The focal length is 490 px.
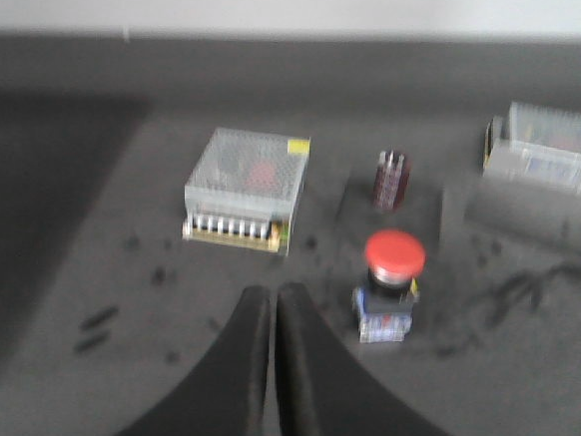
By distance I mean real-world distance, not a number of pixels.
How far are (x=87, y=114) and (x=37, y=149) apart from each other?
0.086 metres

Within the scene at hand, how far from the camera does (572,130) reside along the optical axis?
0.539m

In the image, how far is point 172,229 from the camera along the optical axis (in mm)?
439

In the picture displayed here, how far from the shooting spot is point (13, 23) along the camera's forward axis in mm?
787

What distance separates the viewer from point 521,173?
52.1 centimetres

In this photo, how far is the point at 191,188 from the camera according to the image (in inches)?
16.58

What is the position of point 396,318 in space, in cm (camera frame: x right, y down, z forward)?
(7.3, 7.0, 35.1)

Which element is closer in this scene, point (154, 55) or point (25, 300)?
point (25, 300)

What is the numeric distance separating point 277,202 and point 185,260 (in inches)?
3.58

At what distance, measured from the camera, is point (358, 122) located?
609 millimetres

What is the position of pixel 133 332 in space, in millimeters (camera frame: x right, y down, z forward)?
(-112, 82, 355)

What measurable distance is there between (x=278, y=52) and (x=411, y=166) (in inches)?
13.54

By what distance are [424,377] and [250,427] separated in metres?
0.304

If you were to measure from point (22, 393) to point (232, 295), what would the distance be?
0.496 feet

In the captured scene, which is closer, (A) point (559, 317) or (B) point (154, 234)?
(A) point (559, 317)

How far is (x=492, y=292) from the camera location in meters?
0.406

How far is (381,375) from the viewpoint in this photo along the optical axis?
1.124ft

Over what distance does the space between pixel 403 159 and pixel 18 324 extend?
341 millimetres

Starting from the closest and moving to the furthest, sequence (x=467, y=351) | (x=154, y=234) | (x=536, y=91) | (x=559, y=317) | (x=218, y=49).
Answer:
(x=467, y=351)
(x=559, y=317)
(x=154, y=234)
(x=536, y=91)
(x=218, y=49)

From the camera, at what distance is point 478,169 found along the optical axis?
1.772 ft

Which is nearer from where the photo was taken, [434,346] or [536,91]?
[434,346]

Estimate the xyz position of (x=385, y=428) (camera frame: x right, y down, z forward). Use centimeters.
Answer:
(1.2, 2.7, 6.7)

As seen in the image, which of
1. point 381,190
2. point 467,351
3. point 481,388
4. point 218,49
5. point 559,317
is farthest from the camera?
point 218,49
